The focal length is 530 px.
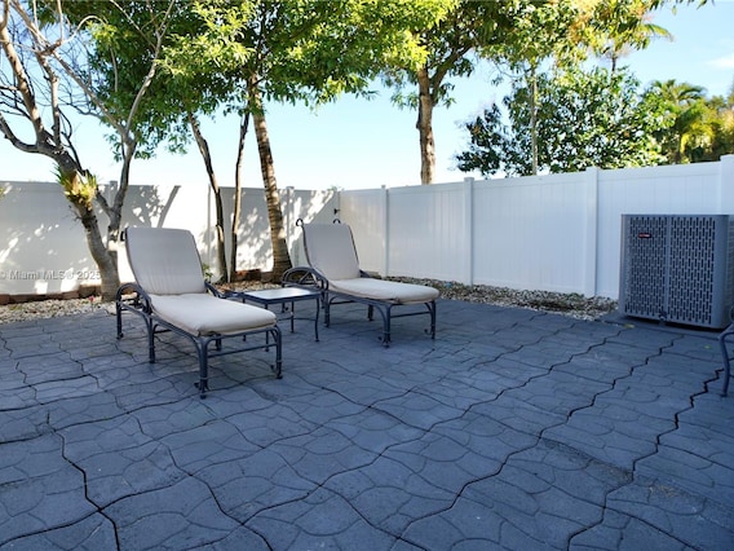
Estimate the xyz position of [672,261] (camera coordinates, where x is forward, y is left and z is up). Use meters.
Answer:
(6.14, -3.46, 0.15)

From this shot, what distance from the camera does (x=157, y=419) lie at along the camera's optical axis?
340 cm

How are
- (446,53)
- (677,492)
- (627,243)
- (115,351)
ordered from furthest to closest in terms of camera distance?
(446,53) > (627,243) > (115,351) > (677,492)

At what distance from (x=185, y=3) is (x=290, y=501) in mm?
7384

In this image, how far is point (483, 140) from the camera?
17566 millimetres

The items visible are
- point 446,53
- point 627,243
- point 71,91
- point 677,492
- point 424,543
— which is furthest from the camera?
point 446,53

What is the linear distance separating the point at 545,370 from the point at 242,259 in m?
7.09

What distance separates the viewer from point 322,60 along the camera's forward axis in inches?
304

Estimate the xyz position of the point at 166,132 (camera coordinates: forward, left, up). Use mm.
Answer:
(9558, 3668, 2601)

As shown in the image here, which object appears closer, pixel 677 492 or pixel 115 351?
pixel 677 492

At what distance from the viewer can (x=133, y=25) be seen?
24.1 feet

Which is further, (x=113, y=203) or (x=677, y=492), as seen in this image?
(x=113, y=203)

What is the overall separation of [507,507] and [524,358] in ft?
8.80

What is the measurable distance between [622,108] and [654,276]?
11731 millimetres

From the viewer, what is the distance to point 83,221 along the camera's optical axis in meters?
7.43

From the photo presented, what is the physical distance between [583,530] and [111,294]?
7.39 m

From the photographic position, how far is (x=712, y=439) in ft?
10.5

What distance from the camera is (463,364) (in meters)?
4.77

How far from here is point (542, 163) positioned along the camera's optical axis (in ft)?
56.3

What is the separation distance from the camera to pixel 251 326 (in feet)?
13.8

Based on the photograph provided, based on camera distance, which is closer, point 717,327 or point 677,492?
point 677,492

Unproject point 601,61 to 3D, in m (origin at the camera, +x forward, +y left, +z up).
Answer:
(18.67, -8.10, 7.40)

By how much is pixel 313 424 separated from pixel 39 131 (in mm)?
6199
